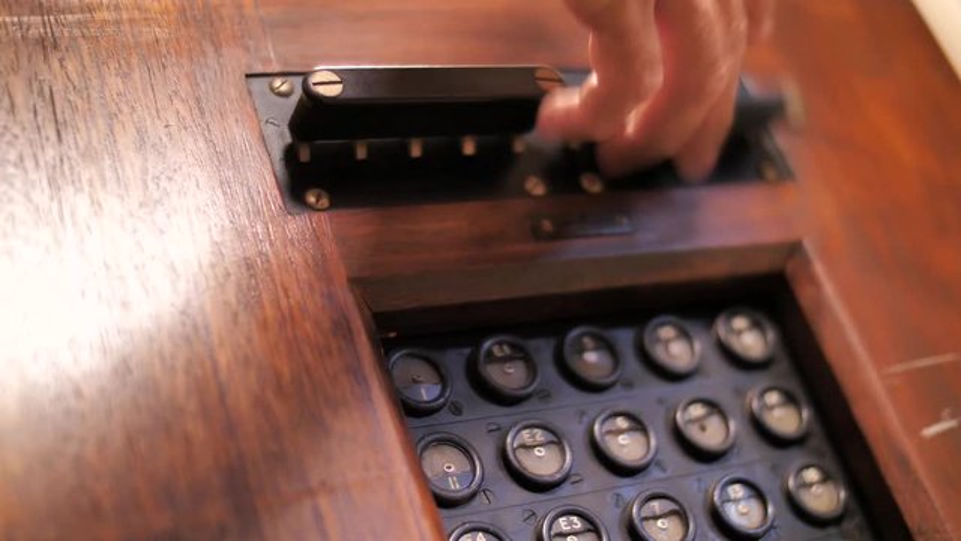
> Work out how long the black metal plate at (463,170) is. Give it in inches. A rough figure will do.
6 in
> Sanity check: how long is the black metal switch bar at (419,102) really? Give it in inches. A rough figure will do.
3 in
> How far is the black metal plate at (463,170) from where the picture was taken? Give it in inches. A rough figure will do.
20 in
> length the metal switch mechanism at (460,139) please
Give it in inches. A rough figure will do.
6 in
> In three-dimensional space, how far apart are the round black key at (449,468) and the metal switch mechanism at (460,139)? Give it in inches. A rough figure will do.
4 in
